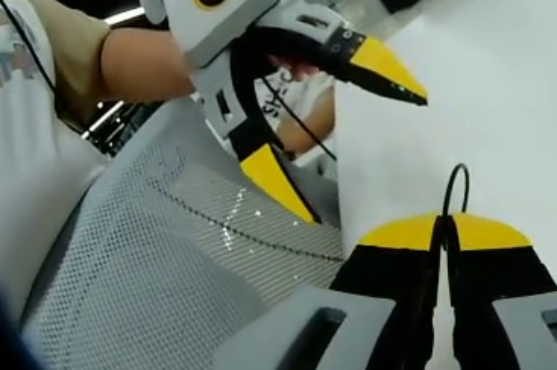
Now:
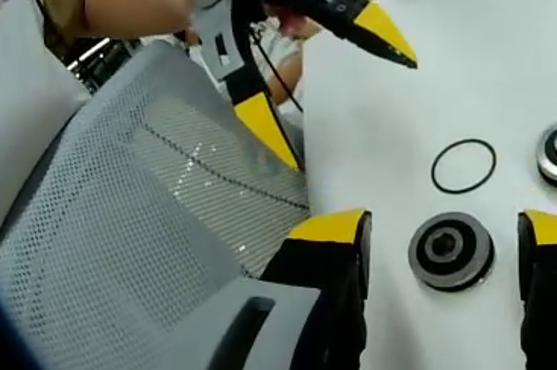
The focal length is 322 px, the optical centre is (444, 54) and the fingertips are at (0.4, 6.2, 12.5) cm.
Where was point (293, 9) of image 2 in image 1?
[291, 56]
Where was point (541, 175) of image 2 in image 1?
out of view
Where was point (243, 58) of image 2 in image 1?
[247, 113]
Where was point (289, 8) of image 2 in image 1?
[286, 55]
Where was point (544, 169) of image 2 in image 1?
out of view
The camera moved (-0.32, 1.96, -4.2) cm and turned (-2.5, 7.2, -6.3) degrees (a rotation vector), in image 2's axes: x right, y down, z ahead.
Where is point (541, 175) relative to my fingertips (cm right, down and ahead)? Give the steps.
Same point in image 1: out of view, so can't triangulate
Depth by eye ≈ 16.4 cm
Right of the camera ≈ 5.4 cm
Down from the camera ≈ 6.7 cm
From the fingertips = (right, down, depth) - fingertips = (5.4, 6.7, 16.4) - (0.4, 6.2, 12.5) = (5.0, 0.5, 3.9) cm
If I closed now, would that point be between the fingertips? no
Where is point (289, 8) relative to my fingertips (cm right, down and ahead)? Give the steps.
Same point in image 1: (286, 55)
Lens distortion: too large to triangulate
Depth by eye ≈ 22.1 cm
Right of the camera ≈ -11.7 cm
Down from the camera ≈ -3.5 cm
From the fingertips = (right, down, depth) - fingertips = (-11.7, -3.5, 22.1) - (0.4, 6.2, 12.5) = (-12.1, -9.7, 9.6) cm
If I closed now, would that point be between the fingertips? no
